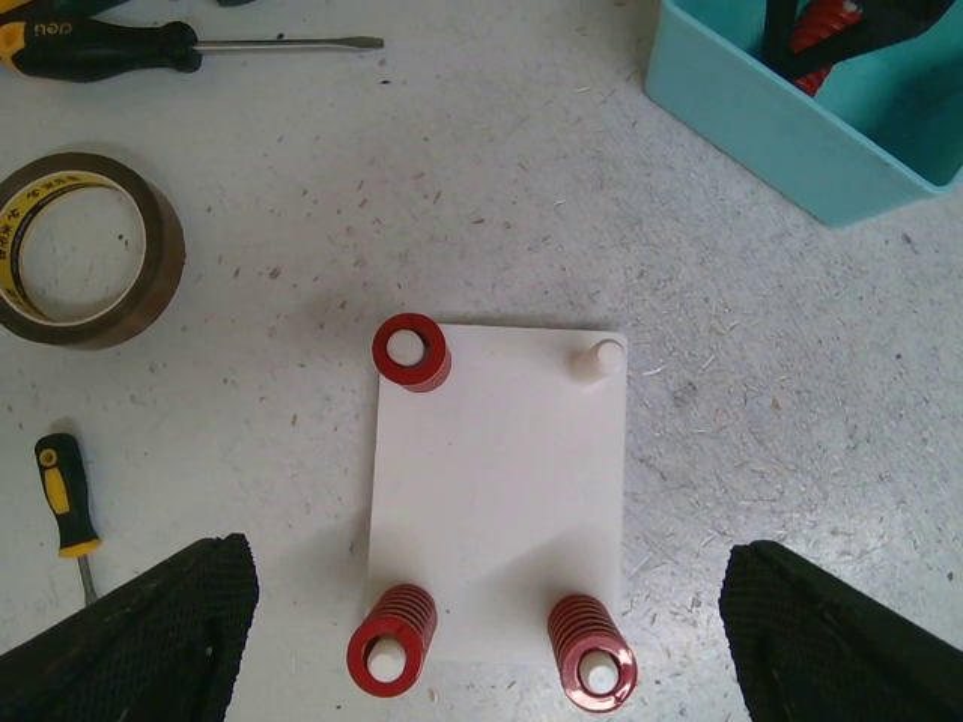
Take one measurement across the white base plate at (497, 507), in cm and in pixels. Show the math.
Actual size ≈ 15.9 cm
Edge pixels: (490, 660), (504, 328)
Size in the image = √((504 - 490)² + (660 - 328)²) = 332 px
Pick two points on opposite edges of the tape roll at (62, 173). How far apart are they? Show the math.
Actual size ≈ 9.9 cm
Edge pixels: (92, 155), (92, 348)
Size in the image = 348 - 155 = 193 px
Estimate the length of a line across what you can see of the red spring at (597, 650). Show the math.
Actual size ≈ 2.7 cm
Edge pixels: (557, 661), (626, 644)
Size in the image = √((626 - 557)² + (661 - 644)²) = 71 px
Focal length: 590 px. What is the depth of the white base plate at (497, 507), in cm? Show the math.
Depth = focal length · actual size / size in the image = 590 · 15.9 / 332 = 28.3 cm
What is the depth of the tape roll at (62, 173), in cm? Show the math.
Depth = focal length · actual size / size in the image = 590 · 9.9 / 193 = 30.3 cm
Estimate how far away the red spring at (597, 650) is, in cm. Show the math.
Depth = focal length · actual size / size in the image = 590 · 2.7 / 71 = 22.4 cm
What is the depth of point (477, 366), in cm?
29.0
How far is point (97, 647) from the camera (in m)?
0.059
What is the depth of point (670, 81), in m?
0.294
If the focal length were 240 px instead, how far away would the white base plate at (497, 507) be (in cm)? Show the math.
Depth = focal length · actual size / size in the image = 240 · 15.9 / 332 = 11.5 cm
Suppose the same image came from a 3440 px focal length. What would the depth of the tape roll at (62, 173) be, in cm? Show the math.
Depth = focal length · actual size / size in the image = 3440 · 9.9 / 193 = 176.5 cm
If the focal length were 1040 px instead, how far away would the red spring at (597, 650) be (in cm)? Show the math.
Depth = focal length · actual size / size in the image = 1040 · 2.7 / 71 = 39.5 cm
